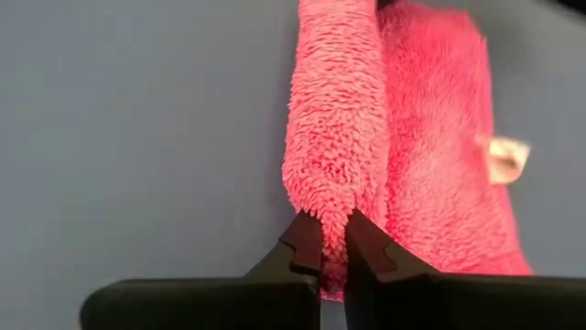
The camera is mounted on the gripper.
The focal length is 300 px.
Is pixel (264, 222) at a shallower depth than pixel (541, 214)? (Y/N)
Y
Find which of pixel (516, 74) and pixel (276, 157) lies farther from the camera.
My answer is pixel (516, 74).
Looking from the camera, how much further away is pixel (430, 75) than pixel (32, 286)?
Roughly 48mm farther from the camera.
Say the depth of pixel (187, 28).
I'd say 137mm.
